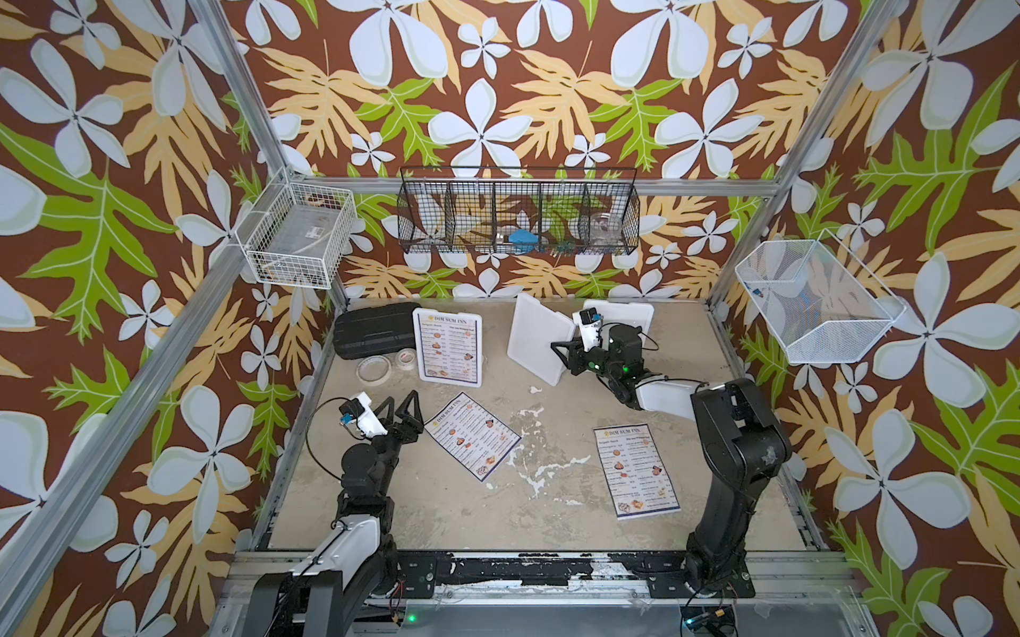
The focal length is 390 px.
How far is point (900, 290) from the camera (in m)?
0.661
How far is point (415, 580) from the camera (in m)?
0.750
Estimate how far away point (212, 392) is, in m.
0.719
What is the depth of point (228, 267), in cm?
71.5
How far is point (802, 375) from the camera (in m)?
0.892
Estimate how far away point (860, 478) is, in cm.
73.6
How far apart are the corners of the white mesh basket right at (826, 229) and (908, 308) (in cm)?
24.9
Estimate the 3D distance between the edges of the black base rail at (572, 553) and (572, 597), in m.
0.074
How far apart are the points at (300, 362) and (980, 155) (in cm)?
136.1
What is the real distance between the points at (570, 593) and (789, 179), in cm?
103.7
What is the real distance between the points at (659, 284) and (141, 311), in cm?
121.6
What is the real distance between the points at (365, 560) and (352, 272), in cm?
84.9
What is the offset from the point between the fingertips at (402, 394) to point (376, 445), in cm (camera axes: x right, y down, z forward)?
-2.2, 8.2, -9.6
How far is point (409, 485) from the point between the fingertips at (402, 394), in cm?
22.6
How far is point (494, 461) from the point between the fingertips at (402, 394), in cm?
26.8
